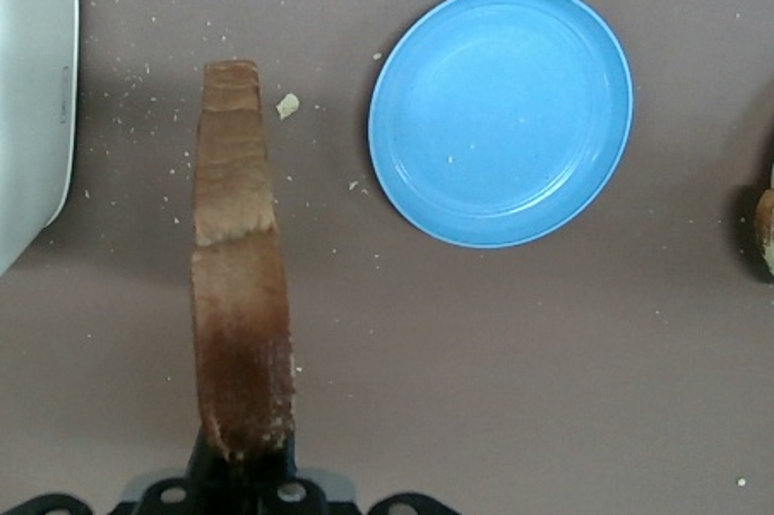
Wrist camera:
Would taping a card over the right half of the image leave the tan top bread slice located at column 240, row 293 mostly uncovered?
Yes
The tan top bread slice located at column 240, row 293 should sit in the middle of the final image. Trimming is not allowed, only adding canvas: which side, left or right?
Left
